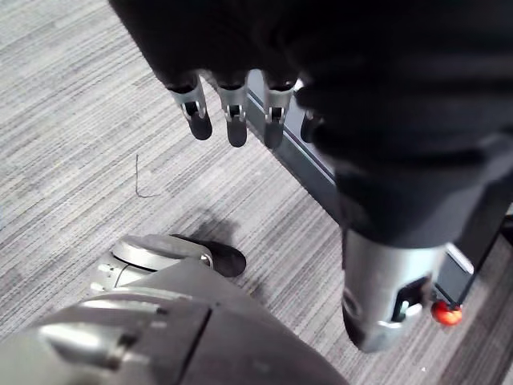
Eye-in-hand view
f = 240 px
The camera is 57 centimetres above the floor.
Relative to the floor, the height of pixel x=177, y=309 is 40 centimetres.
